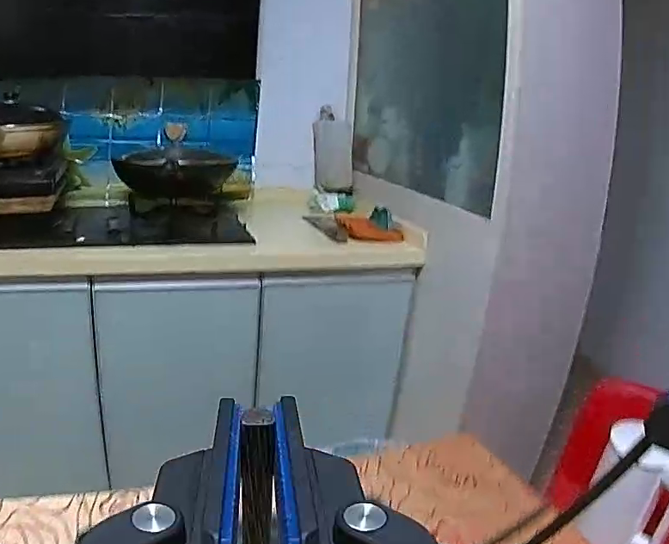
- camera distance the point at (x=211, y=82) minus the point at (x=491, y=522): 0.9 m
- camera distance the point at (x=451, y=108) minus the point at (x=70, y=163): -0.3 m
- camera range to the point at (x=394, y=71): 1.4 m
